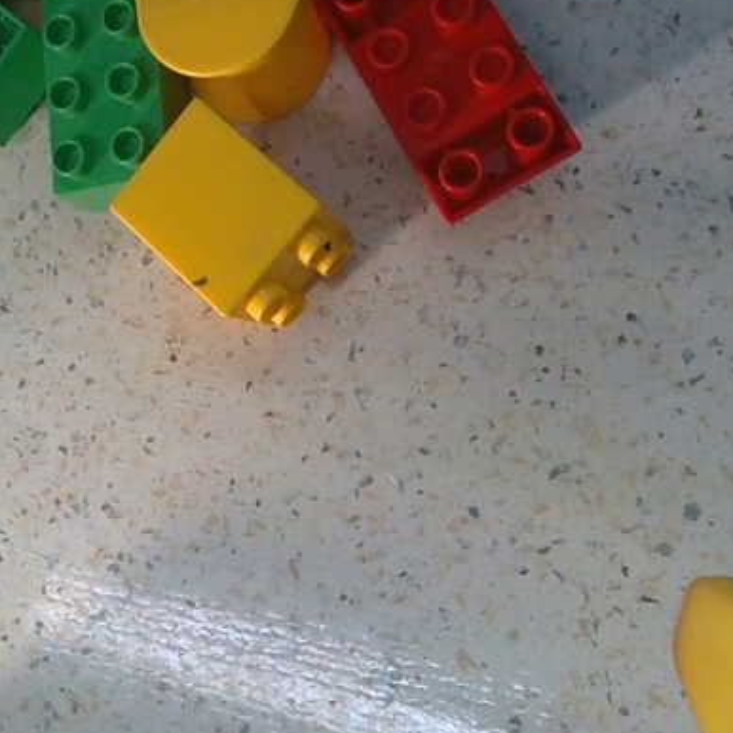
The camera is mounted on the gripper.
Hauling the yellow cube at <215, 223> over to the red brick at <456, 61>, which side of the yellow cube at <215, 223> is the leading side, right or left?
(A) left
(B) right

B

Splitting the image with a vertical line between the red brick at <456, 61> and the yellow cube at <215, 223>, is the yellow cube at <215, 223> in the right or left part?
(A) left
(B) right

A

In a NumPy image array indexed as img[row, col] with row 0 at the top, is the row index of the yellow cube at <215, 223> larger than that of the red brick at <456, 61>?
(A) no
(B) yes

B

